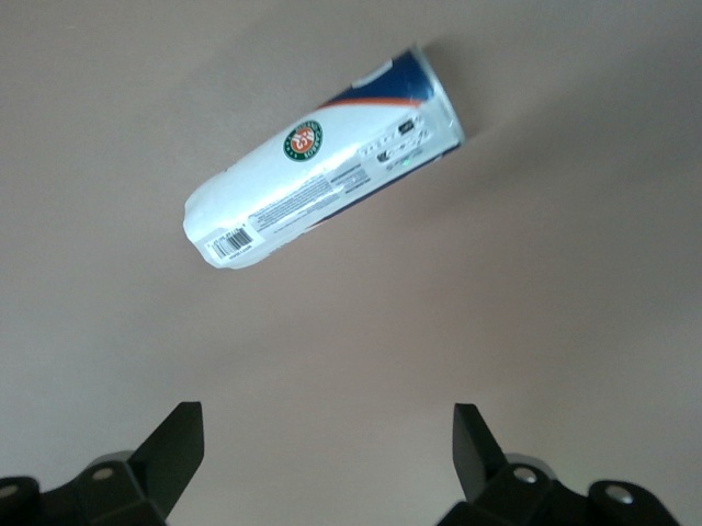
claw tip to the can at <393, 123> distance: 18.7 cm
